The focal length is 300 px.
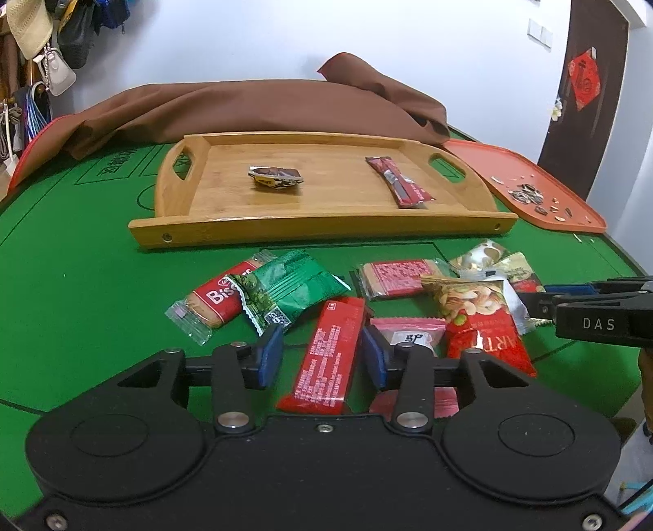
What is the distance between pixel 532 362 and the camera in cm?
16.9

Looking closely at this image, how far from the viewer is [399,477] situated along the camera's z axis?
0.044 metres

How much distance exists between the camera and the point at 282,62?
0.849 metres

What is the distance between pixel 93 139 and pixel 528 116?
1599 mm

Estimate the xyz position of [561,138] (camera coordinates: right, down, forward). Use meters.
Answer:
(1.339, -0.674, 1.243)

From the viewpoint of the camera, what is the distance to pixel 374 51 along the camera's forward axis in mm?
871

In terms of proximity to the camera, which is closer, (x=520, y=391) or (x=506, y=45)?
(x=520, y=391)

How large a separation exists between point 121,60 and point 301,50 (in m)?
0.629

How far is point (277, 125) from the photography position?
465 mm

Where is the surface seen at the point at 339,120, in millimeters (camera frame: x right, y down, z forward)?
(25, -241, 499)

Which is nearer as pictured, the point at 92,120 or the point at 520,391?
the point at 520,391

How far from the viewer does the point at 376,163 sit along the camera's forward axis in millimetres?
381

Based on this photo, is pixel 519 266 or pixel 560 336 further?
pixel 519 266

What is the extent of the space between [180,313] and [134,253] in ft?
0.283

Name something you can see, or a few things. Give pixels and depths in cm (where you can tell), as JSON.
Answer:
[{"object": "pink square packet", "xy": [410, 337]}, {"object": "green foil packet", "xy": [286, 290], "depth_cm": 17.4}, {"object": "bamboo handled tray", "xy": [318, 229], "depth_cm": 24.6}, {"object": "green felt table", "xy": [82, 286], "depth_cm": 18.1}, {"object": "red Biscoff biscuit pack", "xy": [208, 302], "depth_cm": 18.0}, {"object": "flat red bar wrapper", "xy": [329, 360], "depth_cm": 13.7}]

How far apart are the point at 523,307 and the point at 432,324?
0.262ft

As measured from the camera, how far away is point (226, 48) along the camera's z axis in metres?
0.779

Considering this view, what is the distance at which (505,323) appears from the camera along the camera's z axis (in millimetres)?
151
